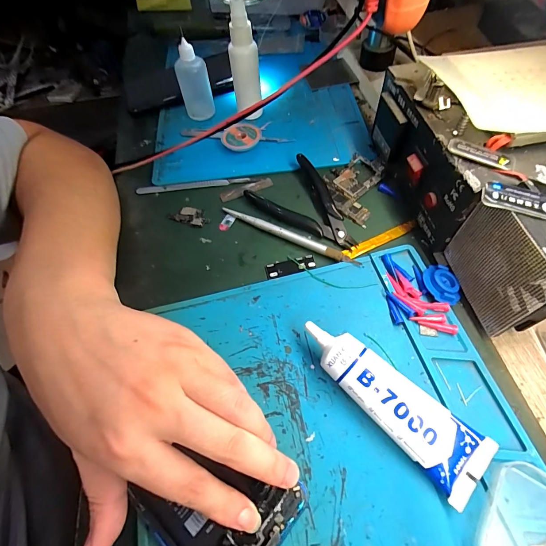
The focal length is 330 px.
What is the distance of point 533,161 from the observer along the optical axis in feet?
0.727

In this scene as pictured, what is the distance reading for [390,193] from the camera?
328 millimetres

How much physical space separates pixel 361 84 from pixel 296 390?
0.398 m

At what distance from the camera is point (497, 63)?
256 millimetres

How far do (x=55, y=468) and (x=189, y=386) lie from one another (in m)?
0.273

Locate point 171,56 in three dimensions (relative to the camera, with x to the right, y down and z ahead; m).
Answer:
(-0.142, -0.304, 0.458)

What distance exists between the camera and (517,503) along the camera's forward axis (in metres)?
0.189

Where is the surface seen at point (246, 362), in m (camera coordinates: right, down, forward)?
(-0.020, 0.068, 0.249)

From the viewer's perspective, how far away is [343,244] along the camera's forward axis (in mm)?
300

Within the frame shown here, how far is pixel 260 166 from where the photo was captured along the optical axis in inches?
14.17

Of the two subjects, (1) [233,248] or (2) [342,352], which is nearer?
(2) [342,352]

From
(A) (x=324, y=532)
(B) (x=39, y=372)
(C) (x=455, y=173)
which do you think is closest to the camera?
(B) (x=39, y=372)

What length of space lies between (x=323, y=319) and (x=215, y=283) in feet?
0.320

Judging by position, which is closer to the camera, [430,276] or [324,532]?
[324,532]

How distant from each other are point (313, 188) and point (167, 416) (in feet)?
0.835

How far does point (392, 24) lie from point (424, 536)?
0.333 meters

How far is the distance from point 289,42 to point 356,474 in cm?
55.7

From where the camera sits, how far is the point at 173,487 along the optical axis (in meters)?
0.168

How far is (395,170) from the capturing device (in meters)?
0.320

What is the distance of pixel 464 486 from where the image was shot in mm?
192

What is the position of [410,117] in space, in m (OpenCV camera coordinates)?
(0.117, -0.133, 0.272)

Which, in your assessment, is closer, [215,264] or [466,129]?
[466,129]

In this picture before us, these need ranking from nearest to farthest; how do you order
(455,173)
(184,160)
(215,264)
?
(455,173) < (215,264) < (184,160)
